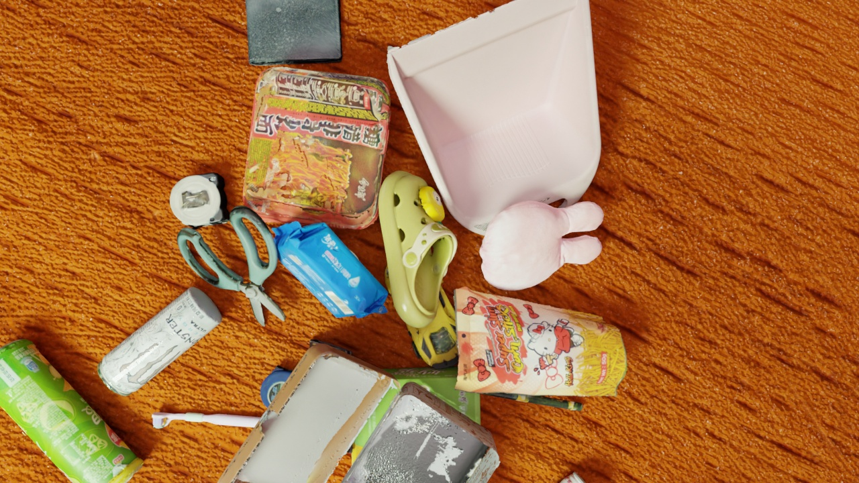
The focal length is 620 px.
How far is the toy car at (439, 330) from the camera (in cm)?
77.7
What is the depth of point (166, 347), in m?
0.728
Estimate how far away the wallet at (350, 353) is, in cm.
75.1
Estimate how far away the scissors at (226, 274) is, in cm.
74.3
